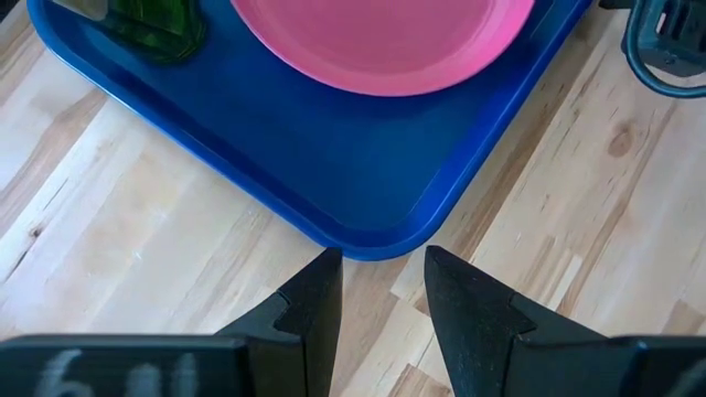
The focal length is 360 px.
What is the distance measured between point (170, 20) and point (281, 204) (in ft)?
0.53

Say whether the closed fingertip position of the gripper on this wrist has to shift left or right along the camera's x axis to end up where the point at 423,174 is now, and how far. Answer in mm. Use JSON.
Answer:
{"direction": "right", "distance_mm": 46}

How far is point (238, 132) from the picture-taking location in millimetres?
283

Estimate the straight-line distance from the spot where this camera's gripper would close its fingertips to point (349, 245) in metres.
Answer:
0.16

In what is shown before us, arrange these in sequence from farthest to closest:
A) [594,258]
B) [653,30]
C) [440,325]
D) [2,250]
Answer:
1. [594,258]
2. [2,250]
3. [653,30]
4. [440,325]

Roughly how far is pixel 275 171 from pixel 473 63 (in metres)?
0.18

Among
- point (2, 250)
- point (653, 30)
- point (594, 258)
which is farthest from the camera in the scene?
point (594, 258)

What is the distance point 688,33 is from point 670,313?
24.1 cm

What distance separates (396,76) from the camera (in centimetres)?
27.3

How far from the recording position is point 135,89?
0.28 metres

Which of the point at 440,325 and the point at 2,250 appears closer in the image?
the point at 440,325

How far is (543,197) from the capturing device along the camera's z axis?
1.015 feet

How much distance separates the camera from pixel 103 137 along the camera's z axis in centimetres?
27.3

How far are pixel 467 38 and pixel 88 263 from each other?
34.2 cm

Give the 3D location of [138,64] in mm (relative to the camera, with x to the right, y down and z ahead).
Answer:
(-171, -108, 278)

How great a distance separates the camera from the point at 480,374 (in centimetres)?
7.1

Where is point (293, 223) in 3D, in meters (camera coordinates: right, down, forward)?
(-0.046, 0.016, 0.266)

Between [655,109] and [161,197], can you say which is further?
[655,109]

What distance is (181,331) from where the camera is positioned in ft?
0.89

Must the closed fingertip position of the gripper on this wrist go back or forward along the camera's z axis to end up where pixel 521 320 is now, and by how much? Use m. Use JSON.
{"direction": "back", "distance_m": 0.046}

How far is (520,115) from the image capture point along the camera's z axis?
311 mm

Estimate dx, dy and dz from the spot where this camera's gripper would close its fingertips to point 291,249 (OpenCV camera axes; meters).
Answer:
(-0.061, 0.019, 0.175)

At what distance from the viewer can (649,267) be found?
31.7cm

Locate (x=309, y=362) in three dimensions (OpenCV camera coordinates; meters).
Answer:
(-0.008, 0.027, 0.061)

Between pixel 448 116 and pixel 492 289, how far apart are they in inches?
9.77

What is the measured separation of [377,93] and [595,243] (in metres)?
0.23
